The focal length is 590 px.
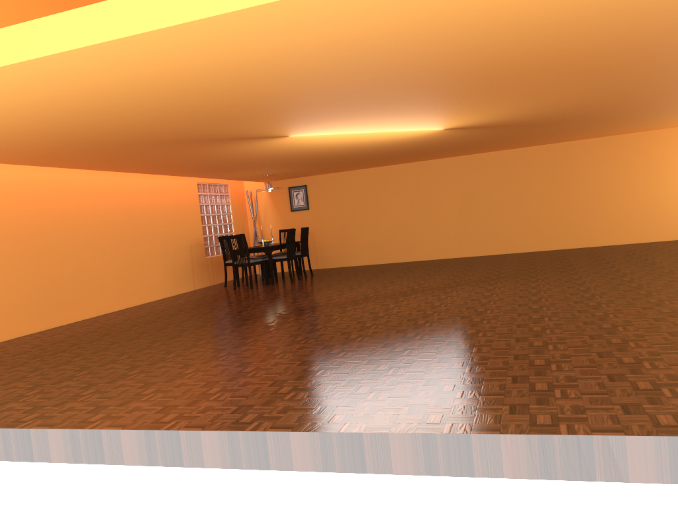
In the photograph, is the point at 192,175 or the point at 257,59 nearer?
the point at 257,59

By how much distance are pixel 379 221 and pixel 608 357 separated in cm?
753

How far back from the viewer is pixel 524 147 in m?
9.53

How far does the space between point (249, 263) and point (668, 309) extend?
5.73 meters

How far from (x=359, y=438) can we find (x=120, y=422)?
3.97 feet

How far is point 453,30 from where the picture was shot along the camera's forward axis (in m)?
2.89

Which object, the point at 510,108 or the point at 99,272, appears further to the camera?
the point at 99,272

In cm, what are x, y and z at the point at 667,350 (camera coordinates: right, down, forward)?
(169, 50, 301)

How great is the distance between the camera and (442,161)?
10.00 meters

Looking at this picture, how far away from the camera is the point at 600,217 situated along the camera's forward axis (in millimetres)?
9329

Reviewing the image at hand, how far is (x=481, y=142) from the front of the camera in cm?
813

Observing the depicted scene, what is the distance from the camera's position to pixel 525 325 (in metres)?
4.01

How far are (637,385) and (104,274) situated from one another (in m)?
6.40

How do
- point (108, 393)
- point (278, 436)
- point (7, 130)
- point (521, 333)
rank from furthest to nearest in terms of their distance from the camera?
1. point (7, 130)
2. point (521, 333)
3. point (108, 393)
4. point (278, 436)

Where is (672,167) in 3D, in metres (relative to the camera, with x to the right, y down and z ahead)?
(5.08, -1.33, 8.96)

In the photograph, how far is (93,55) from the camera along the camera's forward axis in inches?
106

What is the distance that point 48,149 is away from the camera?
16.6 feet

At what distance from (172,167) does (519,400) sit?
5.78 metres

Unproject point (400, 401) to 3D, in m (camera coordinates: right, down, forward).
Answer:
(0.28, 0.67, 2.65)

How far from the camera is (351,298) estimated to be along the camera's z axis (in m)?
6.30

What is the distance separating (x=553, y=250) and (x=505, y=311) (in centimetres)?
541

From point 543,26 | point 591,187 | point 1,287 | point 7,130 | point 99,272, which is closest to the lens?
point 543,26

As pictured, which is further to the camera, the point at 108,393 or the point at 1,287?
the point at 1,287
